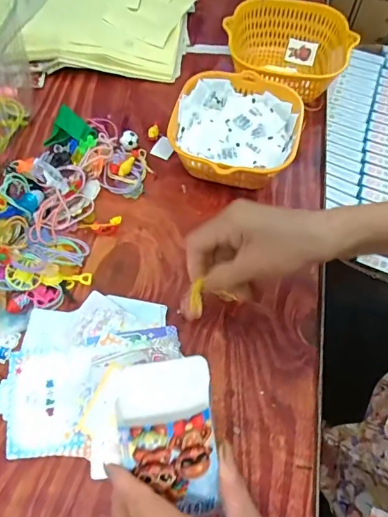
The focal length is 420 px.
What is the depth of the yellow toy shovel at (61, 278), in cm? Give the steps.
Edge pixels: (41, 279), (92, 279)
True size ~ 5.0 cm
Apparent size = 92 - 41 = 51 px
Distance from the camera = focal length * true size / apparent size = 420 * 5.0 / 51 = 41.2 cm
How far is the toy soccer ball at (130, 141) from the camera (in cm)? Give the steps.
Edge pixels: (128, 130), (128, 151)
True size ~ 2.5 cm
Apparent size = 151 - 130 = 21 px
Distance from the camera = focal length * true size / apparent size = 420 * 2.5 / 21 = 50.0 cm
